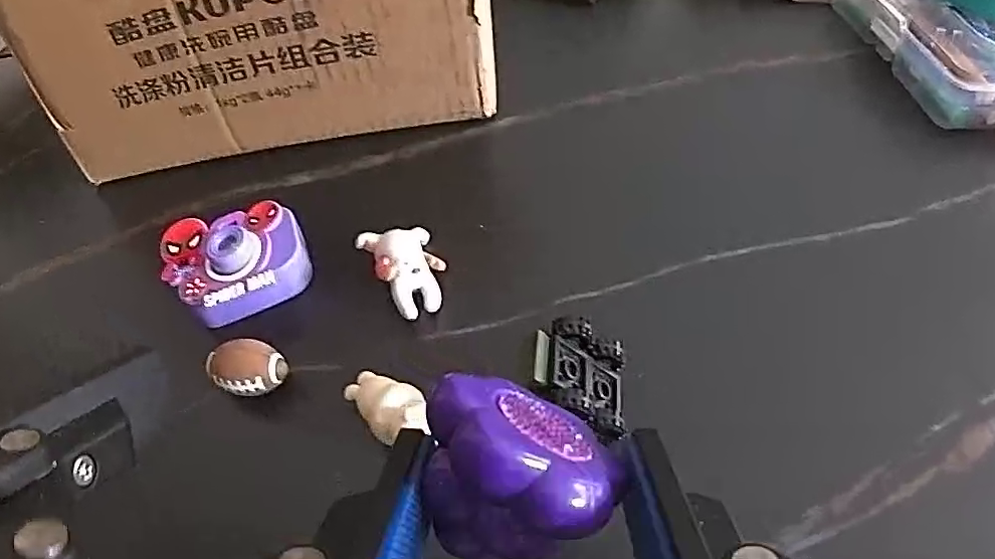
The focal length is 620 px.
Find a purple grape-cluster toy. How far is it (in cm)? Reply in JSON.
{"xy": [520, 479], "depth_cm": 9.5}
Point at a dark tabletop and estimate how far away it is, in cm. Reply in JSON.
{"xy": [846, 267], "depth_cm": 22.5}
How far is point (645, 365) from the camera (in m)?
0.207
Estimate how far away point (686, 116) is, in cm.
28.5
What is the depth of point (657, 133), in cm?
27.9
